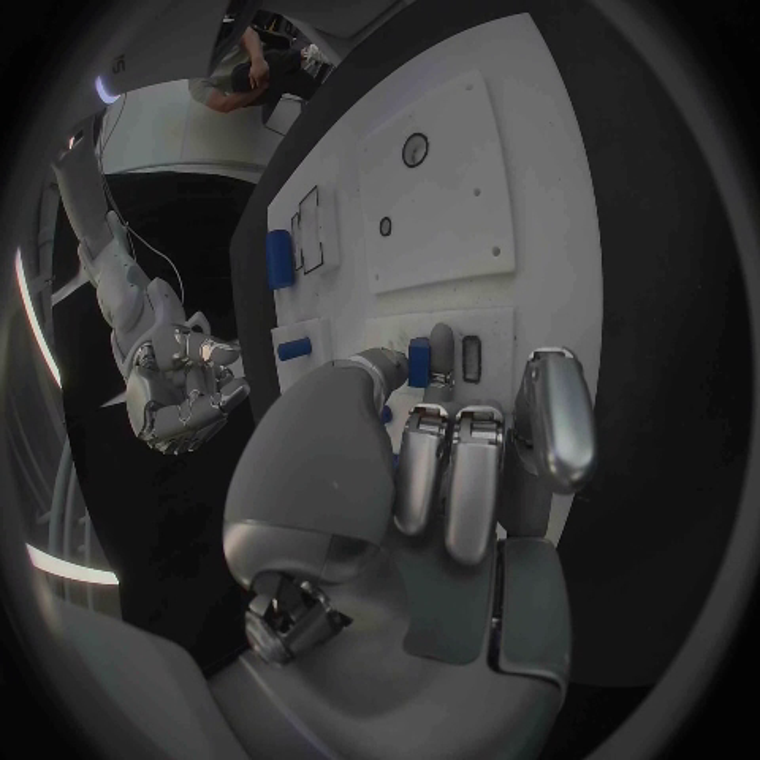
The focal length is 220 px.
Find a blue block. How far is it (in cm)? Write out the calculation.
Location: (281, 273)
Endpoints: (280, 230), (280, 288)
Size in the image = 288 - 230 = 58 px
Actual size ~ 6.1 cm
Distance from the camera = focal length * actual size / size in the image = 220 * 6.1 / 58 = 23.1 cm
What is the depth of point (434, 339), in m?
0.126
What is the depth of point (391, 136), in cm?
12.3
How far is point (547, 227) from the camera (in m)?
0.085
